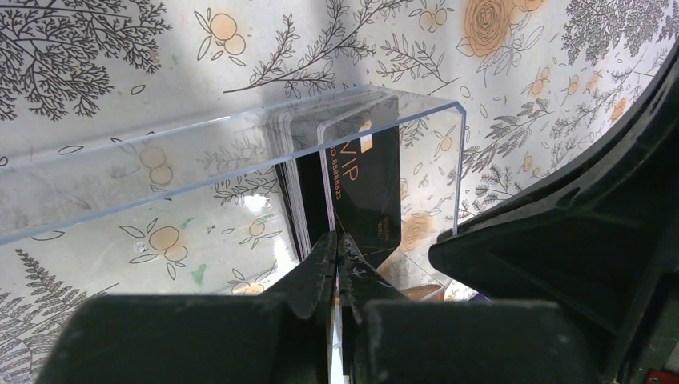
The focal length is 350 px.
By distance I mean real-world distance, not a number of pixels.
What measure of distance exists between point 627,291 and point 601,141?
1.92 inches

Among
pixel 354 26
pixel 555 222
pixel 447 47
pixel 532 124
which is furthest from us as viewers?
pixel 532 124

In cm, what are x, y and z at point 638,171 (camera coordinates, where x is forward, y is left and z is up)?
(8.2, -7.1, 0.6)

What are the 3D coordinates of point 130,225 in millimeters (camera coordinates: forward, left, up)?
(147, 90, -13)

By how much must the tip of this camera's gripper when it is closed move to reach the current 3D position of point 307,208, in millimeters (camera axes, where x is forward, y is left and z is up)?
(3, 13, 13)

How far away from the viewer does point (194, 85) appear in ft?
0.453

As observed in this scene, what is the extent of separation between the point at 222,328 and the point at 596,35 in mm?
335

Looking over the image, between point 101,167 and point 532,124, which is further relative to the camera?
point 532,124

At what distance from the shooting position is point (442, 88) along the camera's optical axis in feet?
0.670

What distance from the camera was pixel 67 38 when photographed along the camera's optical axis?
114 millimetres

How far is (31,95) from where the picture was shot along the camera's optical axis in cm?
11.5

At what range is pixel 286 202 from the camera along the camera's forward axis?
0.588ft

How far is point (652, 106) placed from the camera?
8.1cm

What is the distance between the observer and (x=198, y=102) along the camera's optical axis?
0.464 ft

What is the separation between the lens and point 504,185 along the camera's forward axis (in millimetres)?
275

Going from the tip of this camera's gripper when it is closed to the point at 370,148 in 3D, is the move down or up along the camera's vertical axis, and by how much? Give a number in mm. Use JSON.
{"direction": "up", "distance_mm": 40}

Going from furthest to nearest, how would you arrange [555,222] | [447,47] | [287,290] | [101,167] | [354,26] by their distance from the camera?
1. [447,47]
2. [354,26]
3. [101,167]
4. [555,222]
5. [287,290]

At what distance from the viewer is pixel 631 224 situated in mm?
89

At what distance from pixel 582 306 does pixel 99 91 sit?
18.4 centimetres

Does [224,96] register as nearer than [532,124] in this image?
Yes

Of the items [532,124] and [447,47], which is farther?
[532,124]

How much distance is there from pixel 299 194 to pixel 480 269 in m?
0.084

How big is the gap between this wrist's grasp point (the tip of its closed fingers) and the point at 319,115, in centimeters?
5.4

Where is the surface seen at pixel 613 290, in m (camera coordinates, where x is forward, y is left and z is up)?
(0.108, -0.087, -0.030)

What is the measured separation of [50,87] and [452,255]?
167 mm

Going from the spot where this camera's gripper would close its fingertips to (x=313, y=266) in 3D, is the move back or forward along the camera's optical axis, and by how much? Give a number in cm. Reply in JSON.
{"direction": "back", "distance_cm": 4.8}

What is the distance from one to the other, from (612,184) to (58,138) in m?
0.176
